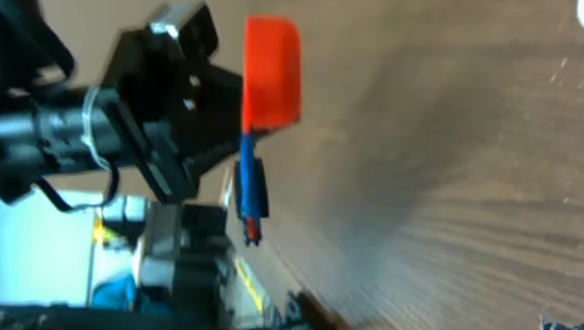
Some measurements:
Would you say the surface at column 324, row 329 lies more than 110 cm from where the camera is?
No.
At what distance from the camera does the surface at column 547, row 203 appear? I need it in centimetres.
Approximately 27.9 cm.
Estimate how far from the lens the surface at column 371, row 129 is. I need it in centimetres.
Approximately 46.9 cm.
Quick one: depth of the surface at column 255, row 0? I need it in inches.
Approximately 35.0 in.
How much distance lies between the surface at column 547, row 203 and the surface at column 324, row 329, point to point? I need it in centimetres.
Approximately 30.6 cm.
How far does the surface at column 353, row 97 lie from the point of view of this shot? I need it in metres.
Approximately 0.507 m.
